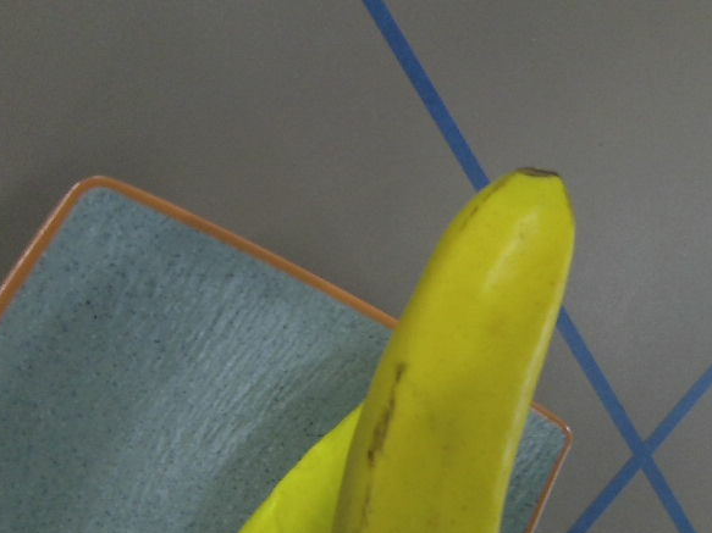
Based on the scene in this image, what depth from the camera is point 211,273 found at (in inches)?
7.45

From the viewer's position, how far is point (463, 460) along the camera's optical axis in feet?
0.44

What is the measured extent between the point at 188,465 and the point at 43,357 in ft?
0.21

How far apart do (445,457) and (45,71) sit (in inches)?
8.12

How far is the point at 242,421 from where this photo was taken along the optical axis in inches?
8.15

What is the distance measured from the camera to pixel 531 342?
0.14 metres

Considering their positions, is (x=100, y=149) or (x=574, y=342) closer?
(x=100, y=149)

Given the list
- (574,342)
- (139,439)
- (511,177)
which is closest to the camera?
(511,177)

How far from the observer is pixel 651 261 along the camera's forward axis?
33.9cm

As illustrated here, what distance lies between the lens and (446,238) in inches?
6.35

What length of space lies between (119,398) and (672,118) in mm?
344

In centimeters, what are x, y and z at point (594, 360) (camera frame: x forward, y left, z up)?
(32.2, -13.6, -5.4)

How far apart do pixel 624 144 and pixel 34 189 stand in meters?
0.31

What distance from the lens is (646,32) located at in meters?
0.34

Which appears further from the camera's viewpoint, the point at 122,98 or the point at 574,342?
the point at 574,342

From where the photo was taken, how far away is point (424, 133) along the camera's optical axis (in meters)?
0.28

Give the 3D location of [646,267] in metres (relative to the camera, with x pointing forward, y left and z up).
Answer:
(0.338, -0.174, -0.001)

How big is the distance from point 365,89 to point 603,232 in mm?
162

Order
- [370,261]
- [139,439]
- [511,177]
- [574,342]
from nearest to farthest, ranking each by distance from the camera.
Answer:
1. [511,177]
2. [139,439]
3. [370,261]
4. [574,342]

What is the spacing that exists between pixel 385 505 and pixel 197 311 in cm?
9.5

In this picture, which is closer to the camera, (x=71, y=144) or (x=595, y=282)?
(x=71, y=144)

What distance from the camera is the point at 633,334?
1.093 feet

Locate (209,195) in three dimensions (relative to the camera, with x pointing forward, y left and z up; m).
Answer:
(0.244, 0.063, 0.030)
